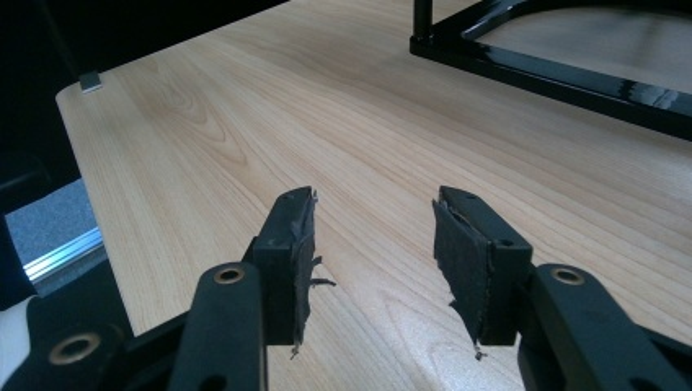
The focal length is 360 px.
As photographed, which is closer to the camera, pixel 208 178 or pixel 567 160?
pixel 567 160

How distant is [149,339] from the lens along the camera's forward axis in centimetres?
6.1

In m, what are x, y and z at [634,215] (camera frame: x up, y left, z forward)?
(-0.010, -0.144, 0.176)

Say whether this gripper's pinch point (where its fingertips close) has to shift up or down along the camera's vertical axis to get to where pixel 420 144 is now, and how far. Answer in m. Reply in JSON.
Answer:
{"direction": "up", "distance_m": 0.041}

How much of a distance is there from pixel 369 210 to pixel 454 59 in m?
0.177

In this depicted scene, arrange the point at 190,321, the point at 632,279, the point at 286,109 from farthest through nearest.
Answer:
the point at 286,109 > the point at 632,279 > the point at 190,321

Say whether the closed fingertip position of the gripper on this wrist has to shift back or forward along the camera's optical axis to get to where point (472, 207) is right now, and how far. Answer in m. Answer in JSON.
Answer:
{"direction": "back", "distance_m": 0.024}

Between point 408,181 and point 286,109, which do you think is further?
point 286,109

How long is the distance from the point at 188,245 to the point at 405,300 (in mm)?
127

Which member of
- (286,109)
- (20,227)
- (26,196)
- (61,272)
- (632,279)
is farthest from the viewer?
(20,227)

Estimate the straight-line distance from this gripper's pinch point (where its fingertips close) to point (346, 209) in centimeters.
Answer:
9.4

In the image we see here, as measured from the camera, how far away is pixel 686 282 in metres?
0.149

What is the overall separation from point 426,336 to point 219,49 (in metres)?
0.394

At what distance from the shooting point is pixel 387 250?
18.2 centimetres

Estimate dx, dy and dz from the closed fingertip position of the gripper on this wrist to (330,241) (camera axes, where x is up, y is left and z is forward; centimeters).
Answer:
(-1.9, 1.7, 7.9)

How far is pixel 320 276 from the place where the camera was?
0.581 feet

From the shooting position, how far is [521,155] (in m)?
0.217

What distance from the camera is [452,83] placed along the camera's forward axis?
286 mm

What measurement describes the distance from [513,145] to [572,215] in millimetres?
61

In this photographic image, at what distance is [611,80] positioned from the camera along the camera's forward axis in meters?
0.239

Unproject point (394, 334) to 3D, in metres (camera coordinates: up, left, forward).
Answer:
(-0.060, -0.021, 0.151)

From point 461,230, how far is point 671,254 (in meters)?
0.141

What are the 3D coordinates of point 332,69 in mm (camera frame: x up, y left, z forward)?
(119, 12, 335)

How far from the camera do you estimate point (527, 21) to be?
0.346 m

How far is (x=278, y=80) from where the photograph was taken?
33.5cm

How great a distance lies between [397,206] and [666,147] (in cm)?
16.0

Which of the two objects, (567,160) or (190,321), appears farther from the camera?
(567,160)
